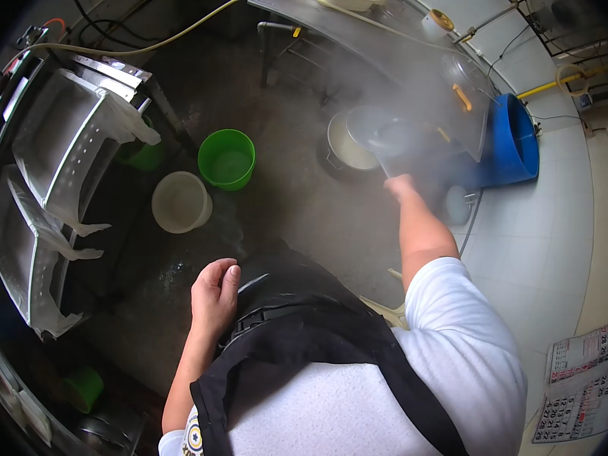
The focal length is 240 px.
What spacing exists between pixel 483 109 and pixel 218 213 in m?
1.581

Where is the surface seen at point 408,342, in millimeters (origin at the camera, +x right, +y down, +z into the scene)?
(103, 113, 194)

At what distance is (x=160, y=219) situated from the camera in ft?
3.247

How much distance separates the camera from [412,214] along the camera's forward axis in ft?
1.502

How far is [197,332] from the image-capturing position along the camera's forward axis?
1.041ft

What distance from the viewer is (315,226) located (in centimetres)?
139.9

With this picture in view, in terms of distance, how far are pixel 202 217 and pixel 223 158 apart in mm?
306

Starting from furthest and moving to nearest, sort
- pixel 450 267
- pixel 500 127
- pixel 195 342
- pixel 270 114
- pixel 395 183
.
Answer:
pixel 270 114, pixel 500 127, pixel 395 183, pixel 195 342, pixel 450 267

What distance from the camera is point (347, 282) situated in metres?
1.439

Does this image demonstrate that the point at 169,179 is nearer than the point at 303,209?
Yes

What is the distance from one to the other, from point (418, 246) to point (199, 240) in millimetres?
1197

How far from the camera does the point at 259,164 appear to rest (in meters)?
1.372

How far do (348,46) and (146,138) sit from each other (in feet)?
2.628

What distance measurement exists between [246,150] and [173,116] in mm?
404

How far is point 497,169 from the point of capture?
3.074ft

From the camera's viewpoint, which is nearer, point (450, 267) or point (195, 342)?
point (450, 267)

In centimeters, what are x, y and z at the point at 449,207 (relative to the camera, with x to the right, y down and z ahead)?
(96.0, -14.3, 133.3)

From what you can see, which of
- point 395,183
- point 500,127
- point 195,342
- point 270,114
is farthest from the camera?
point 270,114

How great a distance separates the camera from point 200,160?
3.354ft

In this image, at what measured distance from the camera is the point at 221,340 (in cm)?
32.7

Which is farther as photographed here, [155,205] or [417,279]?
[155,205]

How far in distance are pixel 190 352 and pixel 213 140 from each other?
0.966 meters

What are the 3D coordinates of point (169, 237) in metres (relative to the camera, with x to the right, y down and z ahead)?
(-0.794, 0.050, 1.217)
